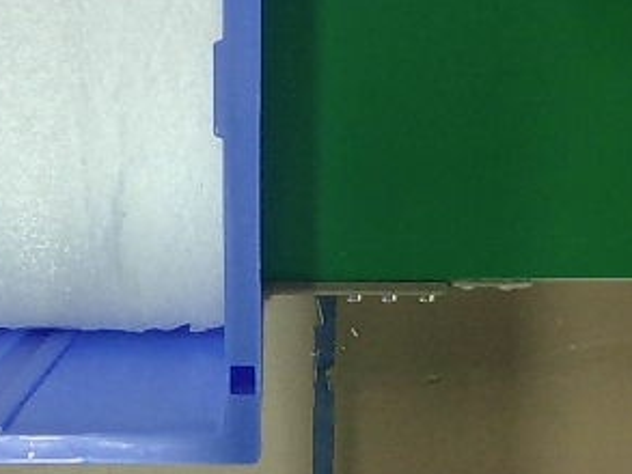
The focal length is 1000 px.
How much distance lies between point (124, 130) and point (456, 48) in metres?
0.140

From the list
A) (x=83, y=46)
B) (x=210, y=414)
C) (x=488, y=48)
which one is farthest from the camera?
(x=83, y=46)

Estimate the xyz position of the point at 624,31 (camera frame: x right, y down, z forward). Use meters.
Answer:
(0.114, -0.076, 0.381)

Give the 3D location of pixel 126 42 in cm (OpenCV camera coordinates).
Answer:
(-7.8, -8.1, 41.0)

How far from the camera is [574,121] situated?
1.263 ft

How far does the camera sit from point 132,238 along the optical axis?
1.388ft

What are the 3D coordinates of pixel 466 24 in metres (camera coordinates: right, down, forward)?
(0.056, -0.079, 0.378)

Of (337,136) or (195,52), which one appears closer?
(337,136)

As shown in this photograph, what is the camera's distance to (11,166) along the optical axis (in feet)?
1.363

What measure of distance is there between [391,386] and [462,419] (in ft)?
0.123

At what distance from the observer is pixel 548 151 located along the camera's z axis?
1.267 feet

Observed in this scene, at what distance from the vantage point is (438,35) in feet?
1.239

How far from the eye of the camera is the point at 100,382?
14.90 inches

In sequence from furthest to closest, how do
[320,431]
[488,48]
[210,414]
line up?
[320,431]
[488,48]
[210,414]

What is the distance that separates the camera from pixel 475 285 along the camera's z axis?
39.3cm

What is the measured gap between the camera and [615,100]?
1.263 ft

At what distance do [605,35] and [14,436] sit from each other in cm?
25.7

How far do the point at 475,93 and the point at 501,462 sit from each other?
0.191 metres

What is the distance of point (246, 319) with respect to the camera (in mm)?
324

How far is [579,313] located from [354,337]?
0.104m

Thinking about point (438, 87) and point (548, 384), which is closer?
point (438, 87)

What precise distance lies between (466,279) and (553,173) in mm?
51
